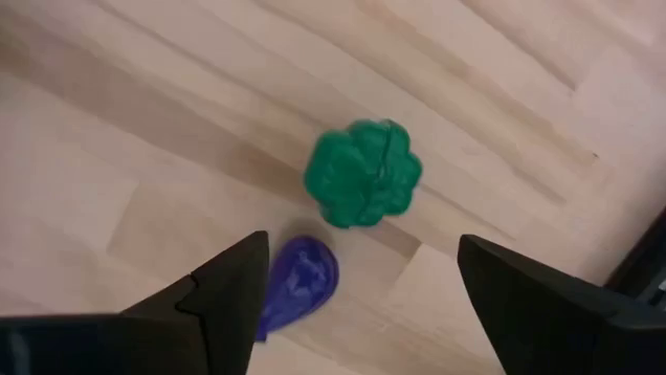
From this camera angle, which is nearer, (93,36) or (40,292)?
(93,36)

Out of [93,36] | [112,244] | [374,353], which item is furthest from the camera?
[374,353]

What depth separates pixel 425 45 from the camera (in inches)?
6.82

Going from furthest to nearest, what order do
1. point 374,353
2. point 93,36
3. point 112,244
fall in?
point 374,353 → point 112,244 → point 93,36

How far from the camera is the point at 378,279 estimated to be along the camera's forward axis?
19.7 cm

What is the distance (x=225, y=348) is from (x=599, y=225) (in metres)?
0.221

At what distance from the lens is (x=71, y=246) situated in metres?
0.181

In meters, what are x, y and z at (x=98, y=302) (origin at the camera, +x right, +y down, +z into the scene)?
(-0.132, 0.065, 0.188)

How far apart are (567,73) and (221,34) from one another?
0.180 meters

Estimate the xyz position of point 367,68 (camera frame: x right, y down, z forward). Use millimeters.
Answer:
(17, -60, 174)

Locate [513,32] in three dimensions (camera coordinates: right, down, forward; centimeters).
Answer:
(9.3, -7.9, 17.5)

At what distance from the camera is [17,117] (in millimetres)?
167

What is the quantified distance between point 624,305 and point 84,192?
8.60 inches

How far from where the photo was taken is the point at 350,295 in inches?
7.78

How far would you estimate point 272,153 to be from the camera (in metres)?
0.179

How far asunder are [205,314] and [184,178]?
13.3 centimetres

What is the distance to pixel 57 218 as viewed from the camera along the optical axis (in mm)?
178

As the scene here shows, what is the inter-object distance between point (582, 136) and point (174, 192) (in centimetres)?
22.5

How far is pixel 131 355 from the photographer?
4.1 centimetres

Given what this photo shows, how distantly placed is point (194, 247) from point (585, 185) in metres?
0.224

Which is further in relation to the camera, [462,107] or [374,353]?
[374,353]

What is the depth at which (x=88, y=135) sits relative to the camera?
17.1cm
